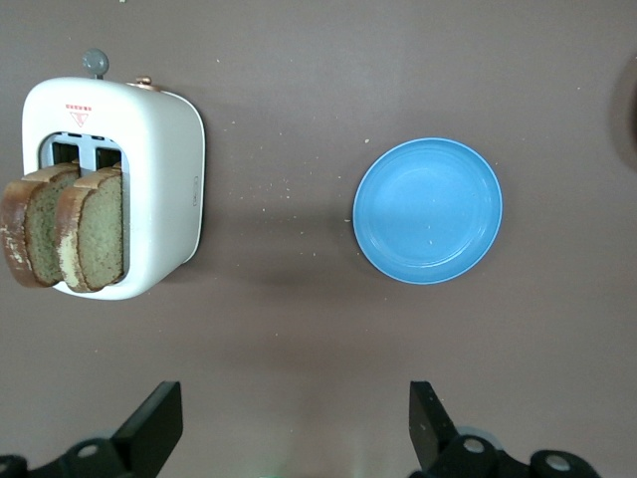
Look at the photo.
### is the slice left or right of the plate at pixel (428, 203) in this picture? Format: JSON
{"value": "left"}

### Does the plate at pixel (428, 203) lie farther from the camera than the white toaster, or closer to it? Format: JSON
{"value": "farther"}

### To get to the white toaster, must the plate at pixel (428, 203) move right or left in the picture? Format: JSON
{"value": "left"}

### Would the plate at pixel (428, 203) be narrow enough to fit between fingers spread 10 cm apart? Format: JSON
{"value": false}

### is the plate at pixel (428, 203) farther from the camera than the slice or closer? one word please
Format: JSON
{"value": "farther"}

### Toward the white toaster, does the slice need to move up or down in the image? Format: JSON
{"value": "up"}

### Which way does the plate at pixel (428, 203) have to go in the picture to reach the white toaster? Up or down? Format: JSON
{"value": "up"}

